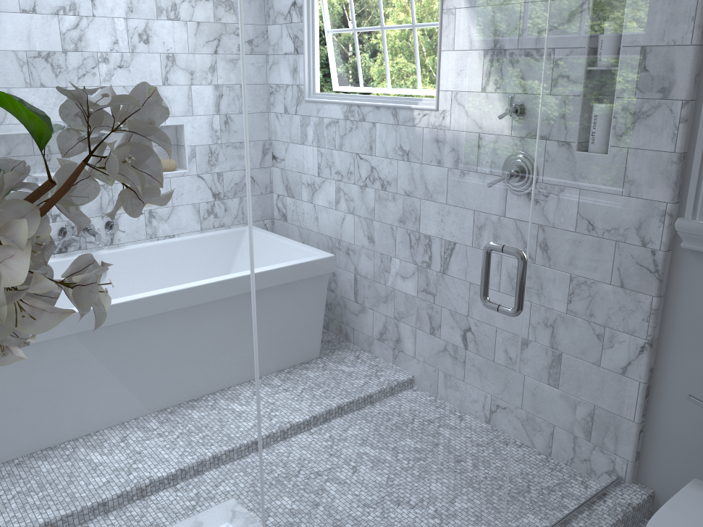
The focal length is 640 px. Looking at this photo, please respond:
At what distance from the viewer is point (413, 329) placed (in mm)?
4104

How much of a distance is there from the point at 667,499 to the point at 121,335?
3022mm

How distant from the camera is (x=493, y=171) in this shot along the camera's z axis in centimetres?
427

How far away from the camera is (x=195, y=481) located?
3305 millimetres

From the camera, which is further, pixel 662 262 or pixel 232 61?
pixel 232 61

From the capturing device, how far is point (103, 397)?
3776 millimetres

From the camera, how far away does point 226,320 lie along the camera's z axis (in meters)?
4.05

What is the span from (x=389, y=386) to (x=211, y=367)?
43.2 inches

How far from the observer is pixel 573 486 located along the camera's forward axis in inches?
156

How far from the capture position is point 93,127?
506mm

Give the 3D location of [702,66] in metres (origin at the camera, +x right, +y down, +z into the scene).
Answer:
(1.08, -0.60, 1.98)

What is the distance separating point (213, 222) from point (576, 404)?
2.89 m

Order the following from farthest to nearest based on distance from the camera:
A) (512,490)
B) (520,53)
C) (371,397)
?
(520,53), (371,397), (512,490)

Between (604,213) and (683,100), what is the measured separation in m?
2.30

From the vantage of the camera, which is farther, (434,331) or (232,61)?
(232,61)

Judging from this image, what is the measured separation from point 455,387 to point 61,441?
233 cm

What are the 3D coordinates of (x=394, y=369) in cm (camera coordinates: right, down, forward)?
(28, 67, 408)

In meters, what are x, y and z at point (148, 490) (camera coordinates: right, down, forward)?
(-1.05, 1.17, 3.29)

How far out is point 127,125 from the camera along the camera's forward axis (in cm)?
50

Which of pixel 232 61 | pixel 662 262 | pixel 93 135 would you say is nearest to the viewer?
pixel 662 262

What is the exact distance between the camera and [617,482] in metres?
2.39

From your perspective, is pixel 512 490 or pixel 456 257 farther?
pixel 456 257

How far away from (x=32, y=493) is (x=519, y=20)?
14.0ft
